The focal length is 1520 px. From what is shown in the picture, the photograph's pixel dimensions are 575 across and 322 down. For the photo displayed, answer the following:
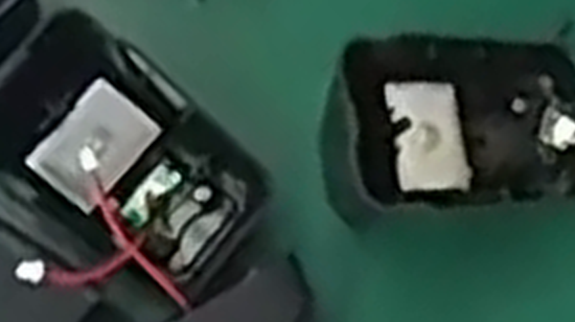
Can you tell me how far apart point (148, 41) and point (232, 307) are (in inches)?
3.39

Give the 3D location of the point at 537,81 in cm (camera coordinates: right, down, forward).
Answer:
(6.4, -2.0, 38.9)

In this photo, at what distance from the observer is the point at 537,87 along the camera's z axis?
38.9 centimetres

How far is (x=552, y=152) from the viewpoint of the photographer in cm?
38.4

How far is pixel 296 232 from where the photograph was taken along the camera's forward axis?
387 millimetres

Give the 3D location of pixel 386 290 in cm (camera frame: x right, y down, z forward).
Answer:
(2.5, 3.3, 38.4)

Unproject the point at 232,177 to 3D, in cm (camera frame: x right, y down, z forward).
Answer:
(-1.4, 0.4, 38.1)

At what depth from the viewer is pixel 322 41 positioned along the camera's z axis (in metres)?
0.407

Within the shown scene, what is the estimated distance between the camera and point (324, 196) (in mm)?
389

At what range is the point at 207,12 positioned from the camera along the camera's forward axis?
1.336 ft

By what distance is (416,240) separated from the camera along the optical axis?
387mm

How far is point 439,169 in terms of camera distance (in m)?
0.378

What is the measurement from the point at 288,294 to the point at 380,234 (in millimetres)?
40

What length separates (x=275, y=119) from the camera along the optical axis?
0.397 meters
